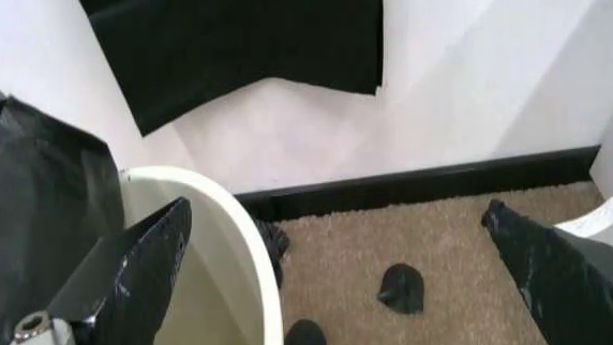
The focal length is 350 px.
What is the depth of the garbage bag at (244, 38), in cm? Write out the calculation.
Actual size: about 29.6 cm
Opposite edges: (98, 38), (382, 38)
Apparent size = 382 - 98 = 284 px
Distance = focal length * actual size / apparent size = 350 * 29.6 / 284 = 36.5 cm
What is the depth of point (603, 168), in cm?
51.2
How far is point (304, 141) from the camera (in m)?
0.516
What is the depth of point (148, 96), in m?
0.406
